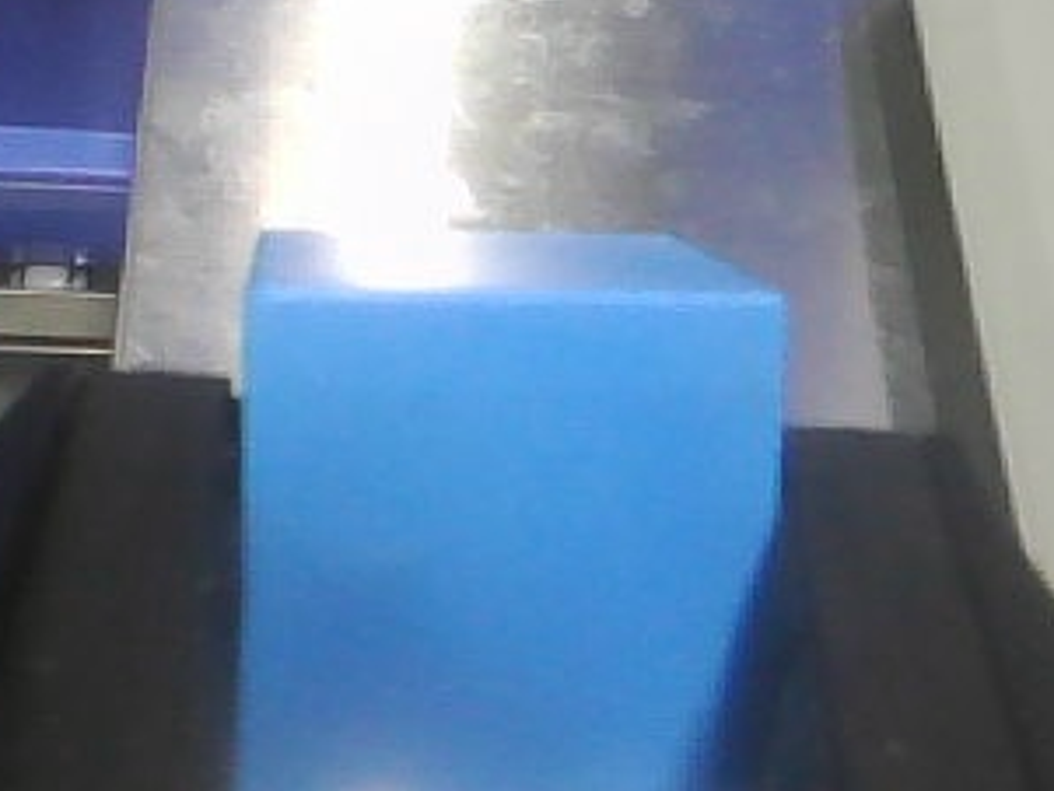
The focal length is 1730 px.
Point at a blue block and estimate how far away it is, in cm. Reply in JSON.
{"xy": [512, 435], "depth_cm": 10.5}
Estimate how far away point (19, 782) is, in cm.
7.9
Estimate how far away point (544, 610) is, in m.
0.109
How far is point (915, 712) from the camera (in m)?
0.090
